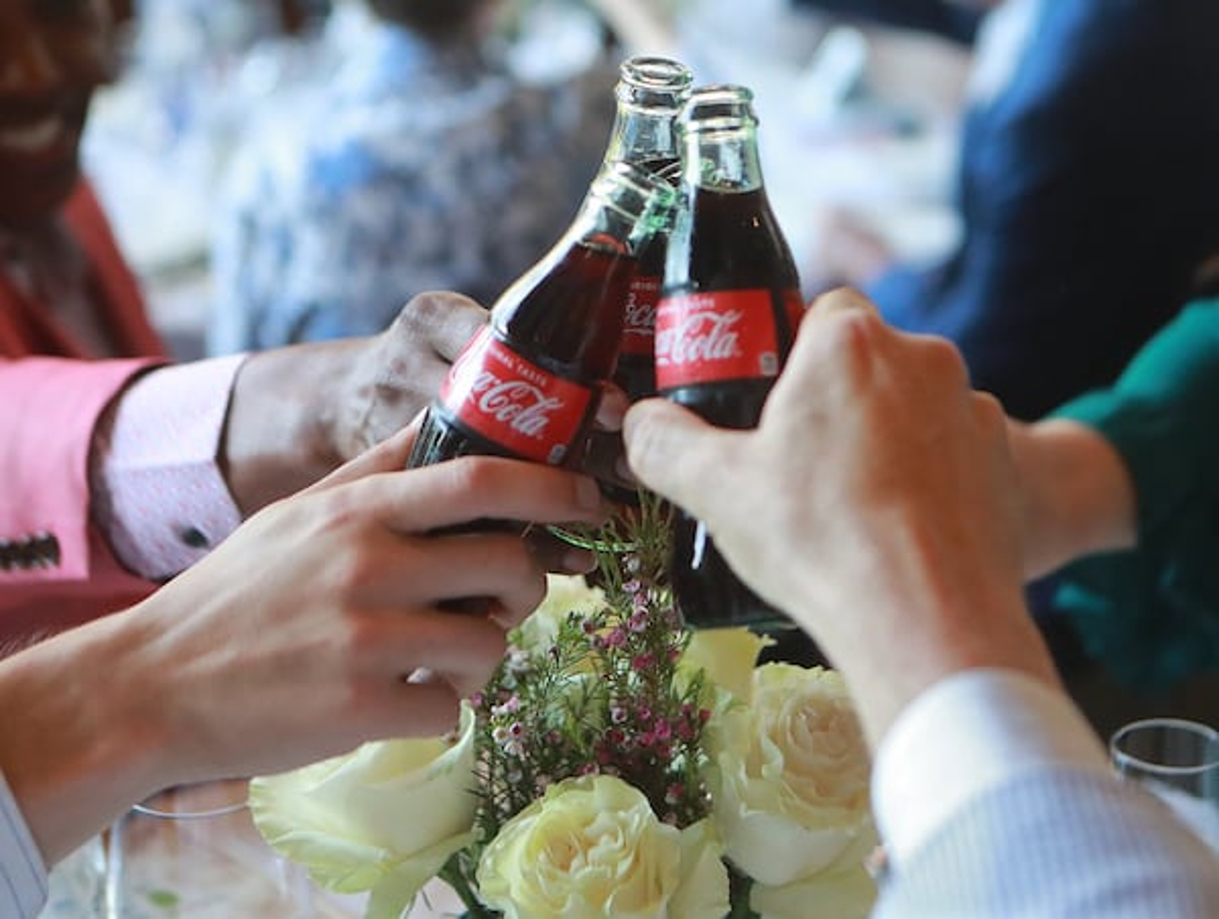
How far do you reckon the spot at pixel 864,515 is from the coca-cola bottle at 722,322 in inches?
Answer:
4.1 inches
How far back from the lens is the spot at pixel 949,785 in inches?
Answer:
26.4 inches
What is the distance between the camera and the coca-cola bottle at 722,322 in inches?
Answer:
29.8 inches
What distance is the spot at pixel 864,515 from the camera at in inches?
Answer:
27.0 inches
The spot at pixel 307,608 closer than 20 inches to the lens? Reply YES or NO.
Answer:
NO
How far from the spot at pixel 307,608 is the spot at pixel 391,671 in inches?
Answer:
1.4 inches
